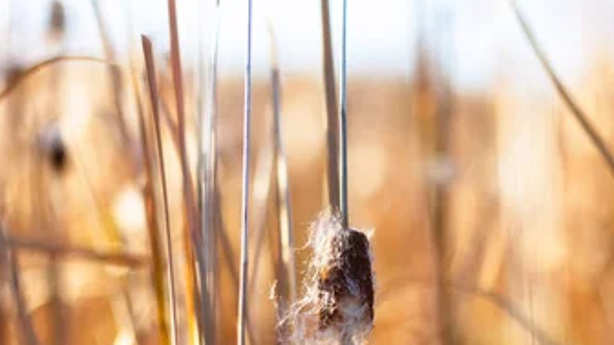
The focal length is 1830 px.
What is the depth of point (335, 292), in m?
0.815
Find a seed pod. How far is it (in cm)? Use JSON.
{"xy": [346, 282], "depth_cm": 81.4}
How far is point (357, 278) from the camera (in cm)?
81.4
